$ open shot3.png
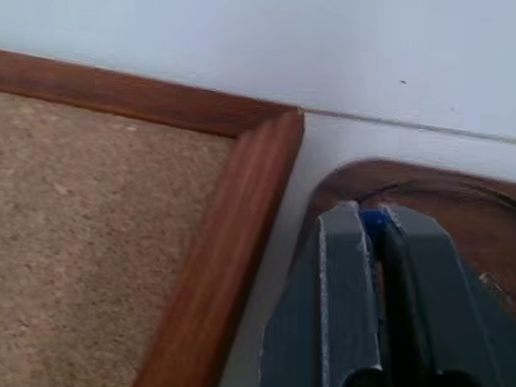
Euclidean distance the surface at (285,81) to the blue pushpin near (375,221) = 126 mm
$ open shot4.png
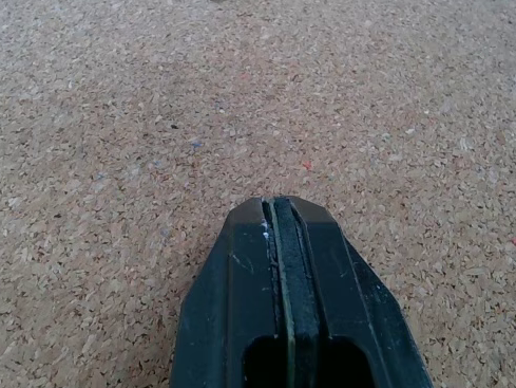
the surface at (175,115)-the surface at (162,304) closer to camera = The surface at (162,304)
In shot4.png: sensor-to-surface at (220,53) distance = 148 mm
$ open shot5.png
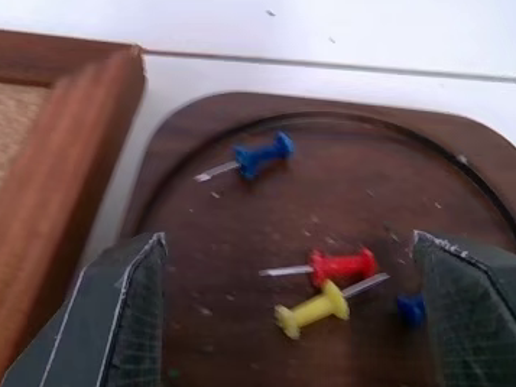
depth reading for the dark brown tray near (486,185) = 141 mm
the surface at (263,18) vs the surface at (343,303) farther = The surface at (263,18)
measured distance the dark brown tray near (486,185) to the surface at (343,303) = 49 mm
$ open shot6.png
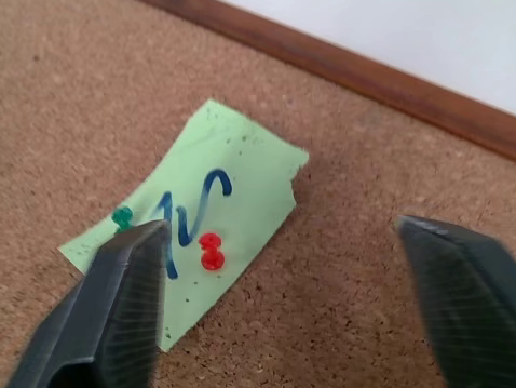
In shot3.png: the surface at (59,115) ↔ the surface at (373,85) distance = 121 mm
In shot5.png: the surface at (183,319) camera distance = 117 mm
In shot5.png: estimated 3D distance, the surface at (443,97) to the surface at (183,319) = 103 mm
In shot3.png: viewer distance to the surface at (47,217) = 164 mm
